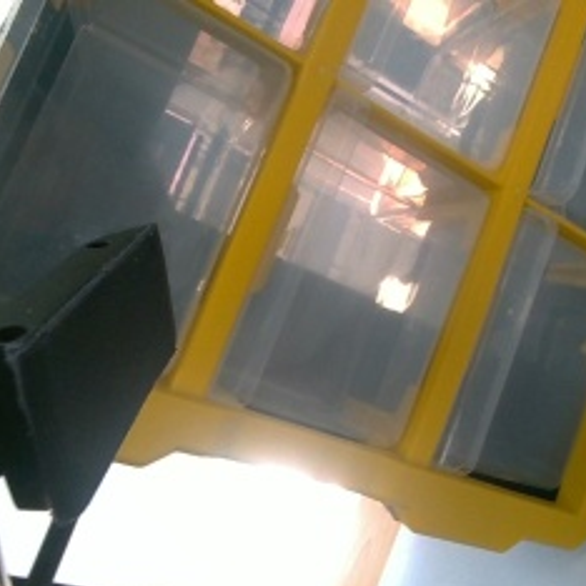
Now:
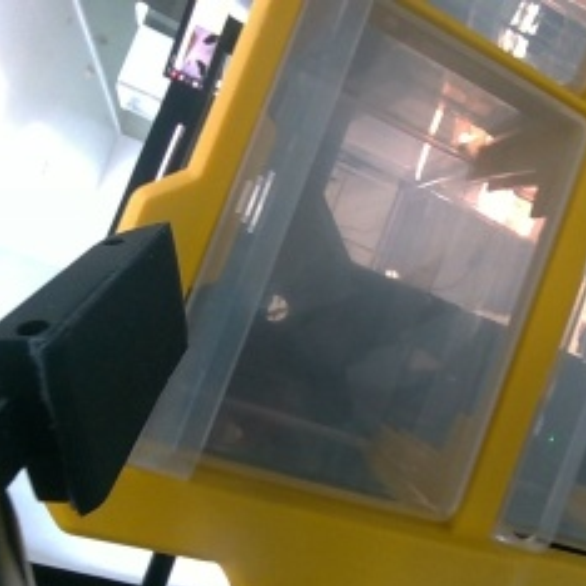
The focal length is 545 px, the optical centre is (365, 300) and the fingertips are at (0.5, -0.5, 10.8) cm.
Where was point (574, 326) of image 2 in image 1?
[281, 232]
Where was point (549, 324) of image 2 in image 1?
[256, 228]
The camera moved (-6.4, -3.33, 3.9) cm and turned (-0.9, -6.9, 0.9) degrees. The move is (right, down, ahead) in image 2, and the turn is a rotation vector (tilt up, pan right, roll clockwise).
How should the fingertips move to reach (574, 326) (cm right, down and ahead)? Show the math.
In image 1: (281, 232)
Lens distortion: small
With the camera's turn undone = (281, 232) rotated by (0.9, 6.9, -0.9) degrees = (346, 225)
Shift in x = 346 - 574 = -228 px
Pixels from centre = 346 - 365 = -19 px
Depth = (focal length * move right - pixels from centre * move ahead) / shift = (545 * (-6.4) - (-19) * 3.9) / (-228) = (-3488 - (-74.1)) / (-228) = -3413.9 / (-228) = 15.0 cm
Right of the camera = (x - centre x) * depth / focal length = (574 - 365) * 15.0 / 545 = 5.8 cm
Down from the camera = (y - centre y) * depth / focal length = (326 - 300) * 15.0 / 545 = 0.7 cm
Offset = (right, down, depth) - fingertips = (5.8, 0.7, 15.0) - (0.5, -0.5, 10.8) = (5.3, 1.2, 4.2) cm
Between the fingers? no
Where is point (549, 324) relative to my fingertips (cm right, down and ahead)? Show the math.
In image 1: (256, 228)
Lens distortion: small
With the camera's turn undone = (256, 228) rotated by (0.9, 6.9, -0.9) degrees = (322, 222)
Shift in x = 322 - 549 = -227 px
Pixels from centre = 322 - 365 = -43 px
Depth = (focal length * move right - pixels from centre * move ahead) / shift = (545 * (-6.4) - (-43) * 3.9) / (-227) = (-3488 - (-167.7)) / (-227) = -3320.3 / (-227) = 14.6 cm
Right of the camera = (x - centre x) * depth / focal length = (549 - 365) * 14.6 / 545 = 4.9 cm
Down from the camera = (y - centre y) * depth / focal length = (324 - 300) * 14.6 / 545 = 0.6 cm
Offset = (right, down, depth) - fingertips = (4.9, 0.6, 14.6) - (0.5, -0.5, 10.8) = (4.4, 1.1, 3.8) cm
Between the fingers? no
